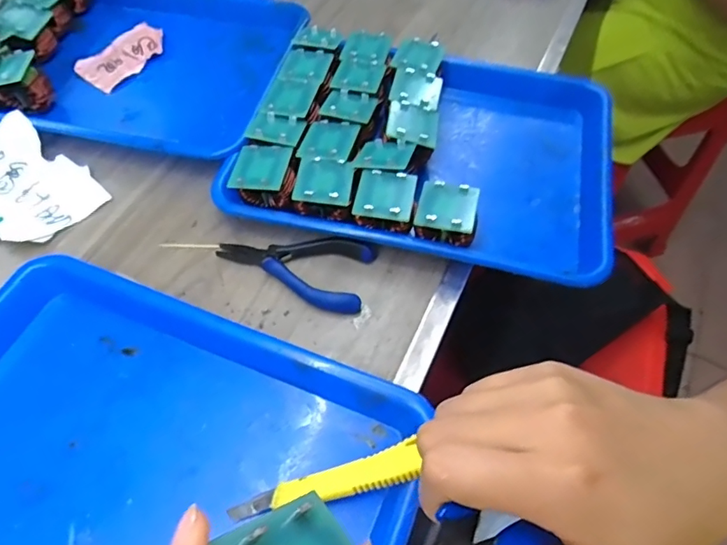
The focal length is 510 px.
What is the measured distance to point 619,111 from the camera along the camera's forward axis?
1.039 meters

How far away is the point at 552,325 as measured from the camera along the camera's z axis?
26.83 inches

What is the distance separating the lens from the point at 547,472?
0.500 ft

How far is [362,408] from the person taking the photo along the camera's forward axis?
34.8 centimetres

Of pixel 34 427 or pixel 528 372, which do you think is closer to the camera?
pixel 528 372

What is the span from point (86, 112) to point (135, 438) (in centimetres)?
35.4

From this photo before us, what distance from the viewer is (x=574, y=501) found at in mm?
150

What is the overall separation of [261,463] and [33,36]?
512 mm

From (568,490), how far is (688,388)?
4.115ft

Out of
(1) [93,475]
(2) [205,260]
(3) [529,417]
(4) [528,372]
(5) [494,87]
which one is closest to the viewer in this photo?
(3) [529,417]

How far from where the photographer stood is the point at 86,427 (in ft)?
1.146

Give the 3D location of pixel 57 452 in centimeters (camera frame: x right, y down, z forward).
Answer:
(-20.6, 12.1, 34.0)

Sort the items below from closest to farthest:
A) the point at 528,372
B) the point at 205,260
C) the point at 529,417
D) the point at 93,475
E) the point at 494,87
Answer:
the point at 529,417 < the point at 528,372 < the point at 93,475 < the point at 205,260 < the point at 494,87

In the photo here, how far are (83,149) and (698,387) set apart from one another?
1.384m

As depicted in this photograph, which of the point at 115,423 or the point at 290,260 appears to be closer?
the point at 115,423

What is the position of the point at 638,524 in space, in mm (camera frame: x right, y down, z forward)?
(82, 75, 150)

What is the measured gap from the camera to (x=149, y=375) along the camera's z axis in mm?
366

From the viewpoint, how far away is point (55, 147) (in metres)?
0.475

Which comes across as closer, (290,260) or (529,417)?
(529,417)

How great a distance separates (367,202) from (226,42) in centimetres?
32.1

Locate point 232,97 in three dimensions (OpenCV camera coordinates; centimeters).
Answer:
(-14.0, -18.7, 53.7)

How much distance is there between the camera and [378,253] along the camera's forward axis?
42.8 centimetres

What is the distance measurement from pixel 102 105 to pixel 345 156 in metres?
0.293
